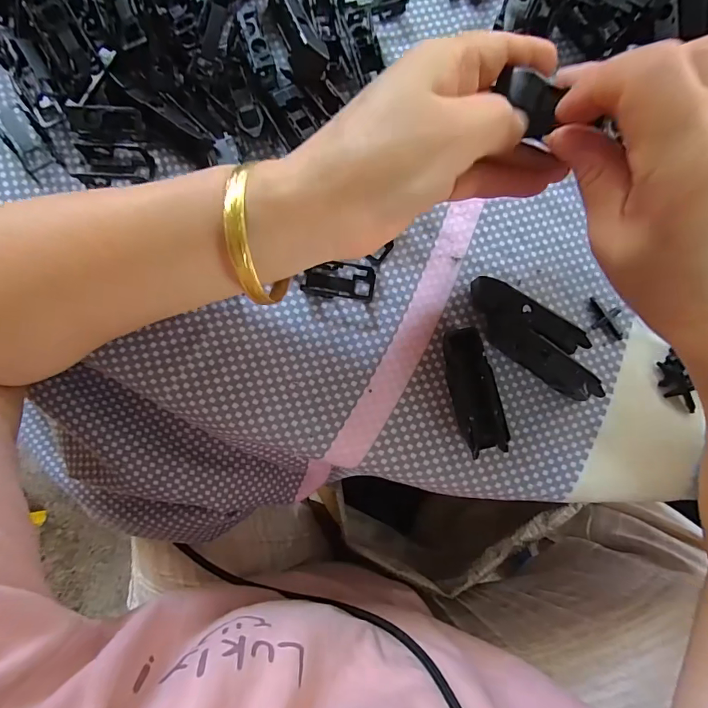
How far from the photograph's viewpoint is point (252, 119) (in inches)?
9.31

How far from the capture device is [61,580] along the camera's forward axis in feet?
2.997

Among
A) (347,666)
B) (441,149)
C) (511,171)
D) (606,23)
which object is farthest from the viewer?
(606,23)

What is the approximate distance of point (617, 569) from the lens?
0.356m

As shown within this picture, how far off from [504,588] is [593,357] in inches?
10.75

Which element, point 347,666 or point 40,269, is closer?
point 40,269

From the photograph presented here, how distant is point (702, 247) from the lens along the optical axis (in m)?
0.146

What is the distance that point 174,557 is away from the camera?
0.334 meters

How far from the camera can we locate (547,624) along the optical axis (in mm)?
357

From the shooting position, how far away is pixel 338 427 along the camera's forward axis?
0.230 m

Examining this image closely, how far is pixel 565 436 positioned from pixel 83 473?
0.285 meters

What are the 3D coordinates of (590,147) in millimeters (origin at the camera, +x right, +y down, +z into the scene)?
(94, -83, 175)

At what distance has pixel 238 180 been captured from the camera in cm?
15.9

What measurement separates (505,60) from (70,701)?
28.8 cm

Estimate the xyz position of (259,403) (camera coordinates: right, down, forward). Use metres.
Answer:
(-0.050, 0.026, 0.226)

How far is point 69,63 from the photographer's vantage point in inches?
8.70

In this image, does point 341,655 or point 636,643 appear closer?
point 341,655

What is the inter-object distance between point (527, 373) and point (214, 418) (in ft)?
0.565

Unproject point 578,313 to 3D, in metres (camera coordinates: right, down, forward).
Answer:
(0.128, -0.023, 0.251)

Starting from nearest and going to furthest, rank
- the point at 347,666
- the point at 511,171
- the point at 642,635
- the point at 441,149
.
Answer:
the point at 441,149 < the point at 511,171 < the point at 347,666 < the point at 642,635

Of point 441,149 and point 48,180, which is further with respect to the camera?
point 48,180

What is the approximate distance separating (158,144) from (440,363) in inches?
7.97

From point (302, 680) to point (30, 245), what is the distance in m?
0.220
